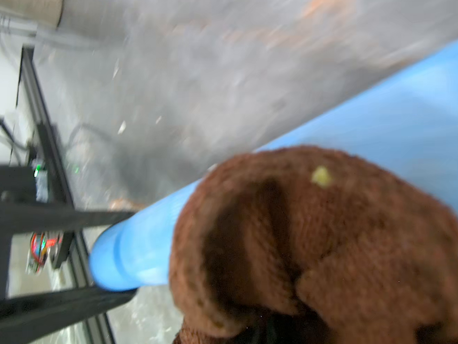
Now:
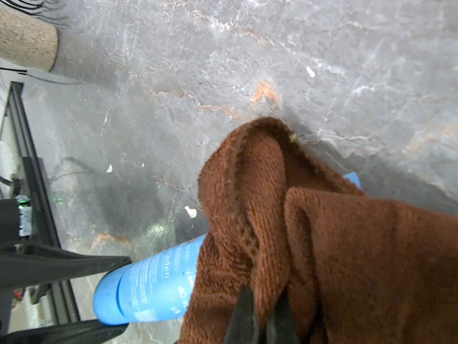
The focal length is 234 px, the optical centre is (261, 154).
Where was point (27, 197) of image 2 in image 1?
[41, 163]
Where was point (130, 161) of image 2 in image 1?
[145, 115]
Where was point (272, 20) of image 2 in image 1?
out of view
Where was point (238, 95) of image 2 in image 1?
[285, 9]
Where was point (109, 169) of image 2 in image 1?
[122, 127]
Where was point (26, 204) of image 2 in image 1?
[41, 170]
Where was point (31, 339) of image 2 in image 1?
moved
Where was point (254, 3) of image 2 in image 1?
out of view
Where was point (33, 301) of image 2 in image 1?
[54, 267]
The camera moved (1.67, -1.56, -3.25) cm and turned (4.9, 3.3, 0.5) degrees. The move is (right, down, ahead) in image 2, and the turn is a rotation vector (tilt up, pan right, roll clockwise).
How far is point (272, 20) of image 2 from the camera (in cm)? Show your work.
In image 1: out of view, so can't triangulate
Depth ≈ 12.3 cm
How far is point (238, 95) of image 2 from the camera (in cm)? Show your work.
In image 1: (285, 9)
Lens distortion: small, but non-square pixels can throw off triangulation
Depth ≈ 13.3 cm
